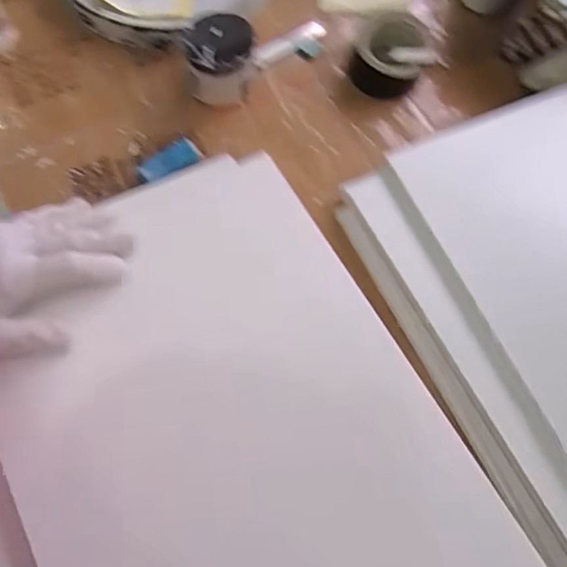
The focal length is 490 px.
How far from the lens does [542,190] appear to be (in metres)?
0.660

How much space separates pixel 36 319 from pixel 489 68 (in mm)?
633

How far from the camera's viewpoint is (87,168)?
532mm

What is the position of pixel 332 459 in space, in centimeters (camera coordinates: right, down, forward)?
(3.8, 13.9, 43.0)

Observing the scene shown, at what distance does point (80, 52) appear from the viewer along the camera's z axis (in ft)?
1.852

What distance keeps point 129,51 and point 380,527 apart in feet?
1.876

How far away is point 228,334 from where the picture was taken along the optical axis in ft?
1.345

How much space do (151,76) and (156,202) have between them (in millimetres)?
256

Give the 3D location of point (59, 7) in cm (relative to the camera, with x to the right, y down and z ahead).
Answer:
(-29.0, -35.7, 57.0)

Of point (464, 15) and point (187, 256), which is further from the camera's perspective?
point (464, 15)

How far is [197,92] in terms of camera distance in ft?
1.863

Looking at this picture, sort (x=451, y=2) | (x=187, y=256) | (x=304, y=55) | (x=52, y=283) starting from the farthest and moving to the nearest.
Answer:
1. (x=451, y=2)
2. (x=304, y=55)
3. (x=187, y=256)
4. (x=52, y=283)

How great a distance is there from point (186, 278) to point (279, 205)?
10.3 centimetres

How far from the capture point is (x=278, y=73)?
586 millimetres

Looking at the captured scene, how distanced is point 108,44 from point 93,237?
34.0cm

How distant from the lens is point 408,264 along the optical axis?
562 mm

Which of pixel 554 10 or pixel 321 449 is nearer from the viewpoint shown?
pixel 321 449

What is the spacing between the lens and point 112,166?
53.8cm

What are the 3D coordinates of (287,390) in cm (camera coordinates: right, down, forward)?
(0.2, 8.6, 42.6)

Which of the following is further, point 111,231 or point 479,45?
point 479,45

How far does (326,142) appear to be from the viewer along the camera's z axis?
59.5cm

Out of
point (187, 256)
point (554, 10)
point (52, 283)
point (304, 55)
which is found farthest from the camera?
point (304, 55)

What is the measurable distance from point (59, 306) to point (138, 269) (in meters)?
0.065
